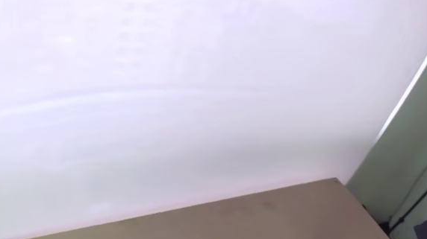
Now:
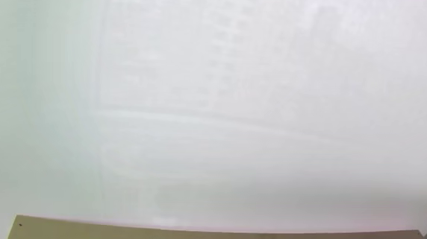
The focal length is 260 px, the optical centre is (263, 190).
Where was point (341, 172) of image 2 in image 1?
[212, 127]
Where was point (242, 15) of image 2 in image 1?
out of view
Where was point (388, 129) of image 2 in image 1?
[266, 65]
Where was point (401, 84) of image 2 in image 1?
[275, 5]
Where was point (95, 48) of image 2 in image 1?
out of view
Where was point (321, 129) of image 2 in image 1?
[167, 80]
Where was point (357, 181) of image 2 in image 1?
[239, 134]
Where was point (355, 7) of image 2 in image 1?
out of view
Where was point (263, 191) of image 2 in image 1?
[118, 170]
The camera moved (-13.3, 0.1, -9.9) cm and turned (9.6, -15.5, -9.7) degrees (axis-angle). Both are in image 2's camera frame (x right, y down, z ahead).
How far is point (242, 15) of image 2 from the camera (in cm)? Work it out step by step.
Match in image 1: out of view, so can't triangulate
Depth: about 30.4 cm
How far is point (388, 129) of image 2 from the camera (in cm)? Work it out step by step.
Match in image 1: (266, 65)
Lens distortion: too large to triangulate
Depth: about 53.3 cm
